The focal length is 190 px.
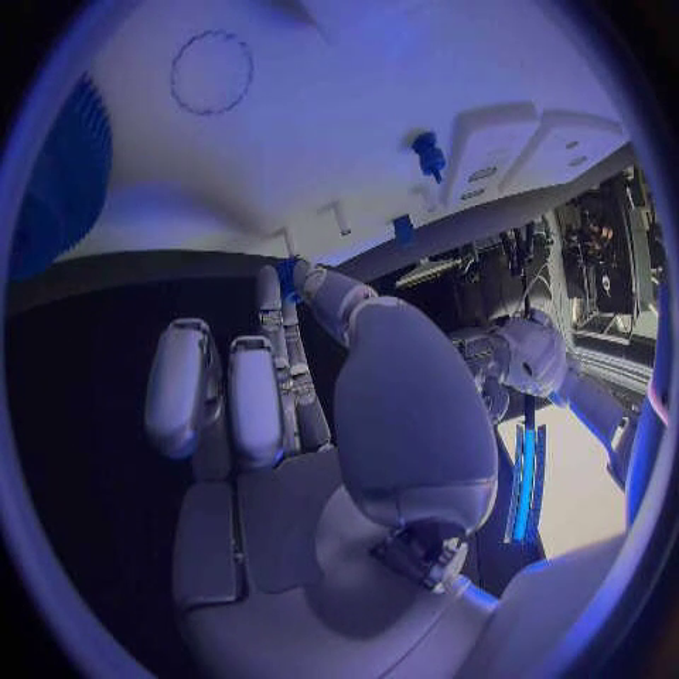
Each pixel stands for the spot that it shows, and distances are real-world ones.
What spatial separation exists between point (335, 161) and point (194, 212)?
0.263ft

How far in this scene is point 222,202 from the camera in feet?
0.27

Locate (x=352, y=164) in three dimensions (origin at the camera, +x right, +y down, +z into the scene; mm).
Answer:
(11, -82, 93)

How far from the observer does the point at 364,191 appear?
12.4cm

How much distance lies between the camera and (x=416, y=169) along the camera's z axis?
0.11m

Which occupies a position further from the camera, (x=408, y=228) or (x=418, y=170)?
(x=408, y=228)

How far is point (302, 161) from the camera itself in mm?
80

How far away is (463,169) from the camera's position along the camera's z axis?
98mm

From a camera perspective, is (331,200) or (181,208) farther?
(331,200)

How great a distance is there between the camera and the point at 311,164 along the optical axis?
0.08m

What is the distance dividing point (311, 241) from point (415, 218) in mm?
128

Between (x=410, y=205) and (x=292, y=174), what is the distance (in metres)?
0.13

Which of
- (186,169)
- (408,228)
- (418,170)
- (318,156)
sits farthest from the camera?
(408,228)

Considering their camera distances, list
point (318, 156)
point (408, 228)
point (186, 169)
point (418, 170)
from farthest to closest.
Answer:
point (408, 228) > point (418, 170) > point (318, 156) > point (186, 169)

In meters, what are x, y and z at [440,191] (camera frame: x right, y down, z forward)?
(0.102, -0.114, 0.145)

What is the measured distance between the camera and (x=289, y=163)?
78 mm

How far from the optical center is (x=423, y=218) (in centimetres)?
20.6

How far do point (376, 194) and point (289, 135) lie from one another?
0.09m

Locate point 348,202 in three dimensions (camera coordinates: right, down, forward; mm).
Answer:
(11, -85, 134)

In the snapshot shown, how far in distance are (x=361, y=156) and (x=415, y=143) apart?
0.03 metres

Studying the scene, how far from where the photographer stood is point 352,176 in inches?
4.08

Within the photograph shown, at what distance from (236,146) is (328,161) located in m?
0.05

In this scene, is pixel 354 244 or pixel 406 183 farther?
pixel 354 244
